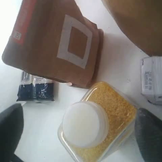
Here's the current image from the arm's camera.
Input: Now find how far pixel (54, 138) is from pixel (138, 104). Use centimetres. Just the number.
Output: 17.5
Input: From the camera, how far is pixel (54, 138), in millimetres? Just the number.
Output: 337
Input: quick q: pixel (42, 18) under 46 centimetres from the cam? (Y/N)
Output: Y.
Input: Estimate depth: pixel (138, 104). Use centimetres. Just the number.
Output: 27.6
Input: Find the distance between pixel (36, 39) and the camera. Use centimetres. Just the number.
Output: 20.3
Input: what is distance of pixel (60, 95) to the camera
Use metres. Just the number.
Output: 0.349
